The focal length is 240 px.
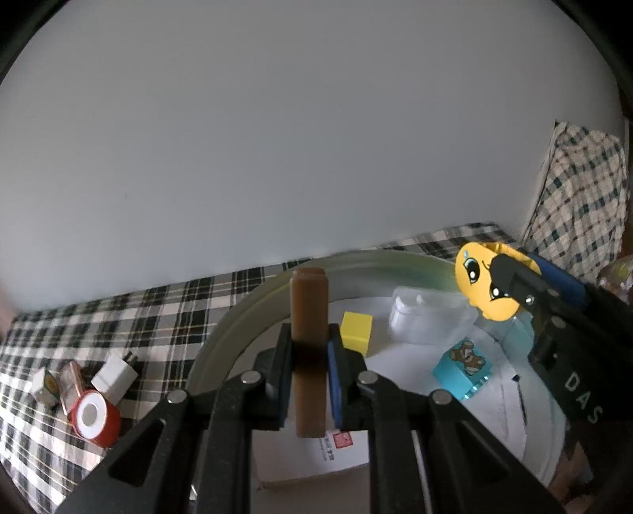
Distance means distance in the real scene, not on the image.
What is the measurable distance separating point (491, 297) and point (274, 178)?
9.66 inches

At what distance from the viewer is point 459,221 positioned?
37.8 centimetres

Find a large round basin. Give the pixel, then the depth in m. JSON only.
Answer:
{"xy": [253, 304], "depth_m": 0.188}

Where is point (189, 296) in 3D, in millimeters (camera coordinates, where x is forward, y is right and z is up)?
(286, -156, -33)

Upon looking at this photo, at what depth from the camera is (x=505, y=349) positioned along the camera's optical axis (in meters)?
0.170

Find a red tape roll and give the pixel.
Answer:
[94,417]

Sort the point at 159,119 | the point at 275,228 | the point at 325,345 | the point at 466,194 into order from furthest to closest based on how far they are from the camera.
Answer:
the point at 466,194 > the point at 275,228 > the point at 159,119 > the point at 325,345

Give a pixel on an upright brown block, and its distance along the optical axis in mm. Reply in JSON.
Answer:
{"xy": [309, 316], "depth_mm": 102}

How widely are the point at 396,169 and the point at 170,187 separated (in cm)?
28.5

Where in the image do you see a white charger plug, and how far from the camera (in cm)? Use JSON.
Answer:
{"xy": [116, 375], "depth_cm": 16.3}

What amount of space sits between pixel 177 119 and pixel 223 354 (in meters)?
0.239

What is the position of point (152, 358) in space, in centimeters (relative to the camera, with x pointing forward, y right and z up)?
(20.8, -16.8, -9.3)

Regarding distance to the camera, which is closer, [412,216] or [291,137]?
[291,137]

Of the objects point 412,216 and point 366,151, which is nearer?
point 366,151

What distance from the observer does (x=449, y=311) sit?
0.575 feet

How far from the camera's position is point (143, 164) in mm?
210

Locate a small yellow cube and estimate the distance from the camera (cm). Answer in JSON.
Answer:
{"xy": [357, 336], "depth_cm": 18.6}

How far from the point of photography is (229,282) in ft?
1.000

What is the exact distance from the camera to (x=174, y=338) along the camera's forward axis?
23.1 centimetres

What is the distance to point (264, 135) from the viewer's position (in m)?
0.233

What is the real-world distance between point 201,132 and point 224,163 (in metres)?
0.046

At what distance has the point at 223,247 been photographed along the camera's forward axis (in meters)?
0.301

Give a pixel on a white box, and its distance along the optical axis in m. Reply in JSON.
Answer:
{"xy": [317, 463], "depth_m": 0.111}
